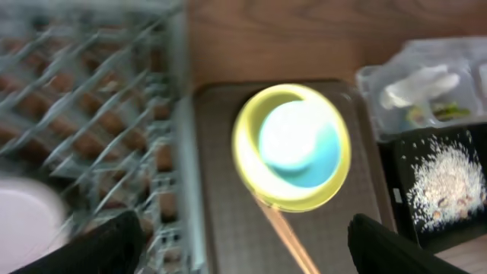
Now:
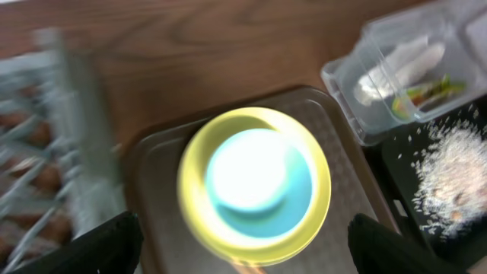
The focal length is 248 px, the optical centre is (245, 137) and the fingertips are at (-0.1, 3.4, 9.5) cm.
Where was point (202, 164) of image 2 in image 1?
[256, 122]
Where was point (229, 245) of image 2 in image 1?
[263, 186]
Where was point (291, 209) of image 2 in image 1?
[314, 175]
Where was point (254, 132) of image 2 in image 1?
[300, 105]
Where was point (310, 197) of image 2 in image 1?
[333, 168]
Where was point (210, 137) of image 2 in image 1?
[266, 100]
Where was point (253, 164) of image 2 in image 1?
[292, 133]
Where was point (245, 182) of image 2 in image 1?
[283, 145]
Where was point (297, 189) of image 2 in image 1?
[321, 160]
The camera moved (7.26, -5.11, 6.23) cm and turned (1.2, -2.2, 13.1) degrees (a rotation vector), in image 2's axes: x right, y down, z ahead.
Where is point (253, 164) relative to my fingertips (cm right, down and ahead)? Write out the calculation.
In image 1: (292, 133)
Lens distortion: small
Without the rotation = (292, 133) rotated by (-1.2, 2.2, -13.1) degrees = (300, 126)
Parallax in x = 300 - 253 = 47 px
Pixels from centre = 300 - 245 = 55 px
Depth = (focal length × move right - pixels from centre × move ahead) / parallax = (248 × 7.26 - 55 × 6.23) / 47 = (1800.48 - 342.65) / 47 = 1457.83 / 47 = 31.0 cm
Right of the camera = (x - centre x) × depth / focal length = (253 - 245) × 31.0 / 248 = 1.0 cm
Down from the camera = (y - centre y) × depth / focal length = (164 - 137) × 31.0 / 248 = 3.4 cm
Offset = (right, down, depth) - fingertips = (1.0, 3.4, 31.0) - (-0.1, 3.4, 9.5) = (1.1, 0.0, 21.5) cm
Is that point where the fingertips would close? no
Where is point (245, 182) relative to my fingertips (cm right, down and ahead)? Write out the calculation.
In image 1: (283, 145)
Lens distortion: small
Without the rotation = (283, 145) rotated by (-1.2, 2.2, -13.1) degrees = (294, 140)
Parallax in x = 294 - 245 = 49 px
Pixels from centre = 294 - 245 = 49 px
Depth = (focal length × move right - pixels from centre × move ahead) / parallax = (248 × 7.26 - 49 × 6.23) / 49 = (1800.48 - 305.27) / 49 = 1495.21 / 49 = 30.5 cm
Right of the camera = (x - centre x) × depth / focal length = (245 - 245) × 30.5 / 248 = 0.0 cm
Down from the camera = (y - centre y) × depth / focal length = (182 - 137) × 30.5 / 248 = 5.5 cm
Offset = (right, down, depth) - fingertips = (0.0, 5.5, 30.5) - (-0.1, 3.4, 9.5) = (0.1, 2.1, 21.0) cm
Is that point where the fingertips would close? no
